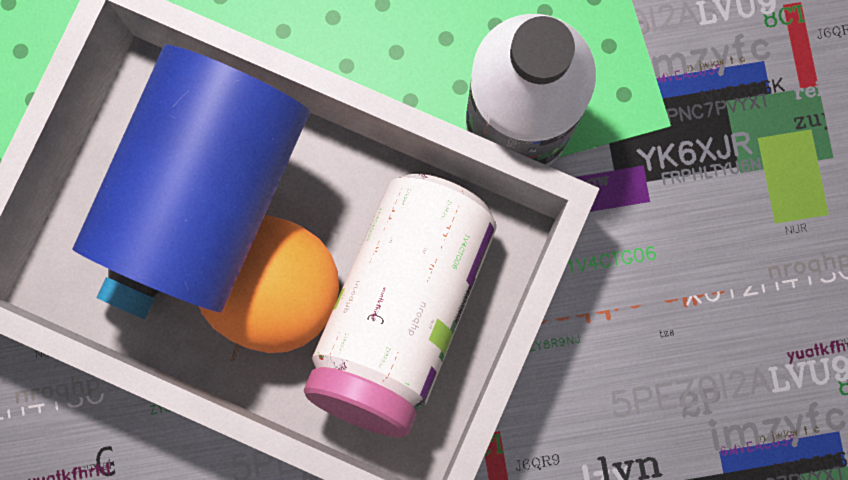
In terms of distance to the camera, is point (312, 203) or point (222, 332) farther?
point (312, 203)

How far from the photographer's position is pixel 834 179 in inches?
31.30

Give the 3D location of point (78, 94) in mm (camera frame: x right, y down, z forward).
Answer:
(-194, -82, 751)

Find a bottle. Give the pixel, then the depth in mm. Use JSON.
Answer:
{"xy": [530, 86], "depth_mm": 649}

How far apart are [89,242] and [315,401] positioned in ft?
0.508

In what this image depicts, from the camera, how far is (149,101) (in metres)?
0.650

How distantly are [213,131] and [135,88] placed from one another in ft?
0.588

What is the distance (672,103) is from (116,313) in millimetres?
352

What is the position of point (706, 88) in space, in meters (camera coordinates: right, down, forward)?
(0.170, -0.091, 0.802)

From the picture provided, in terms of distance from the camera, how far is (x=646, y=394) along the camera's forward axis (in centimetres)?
77.9

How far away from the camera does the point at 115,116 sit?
79.4 cm

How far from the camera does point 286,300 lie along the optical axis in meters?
0.706

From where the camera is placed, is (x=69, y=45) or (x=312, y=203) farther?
(x=312, y=203)

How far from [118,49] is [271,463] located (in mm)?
258

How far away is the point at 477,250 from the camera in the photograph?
28.74 inches

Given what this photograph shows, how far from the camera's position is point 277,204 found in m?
0.788

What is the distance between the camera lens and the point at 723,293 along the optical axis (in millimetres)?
786
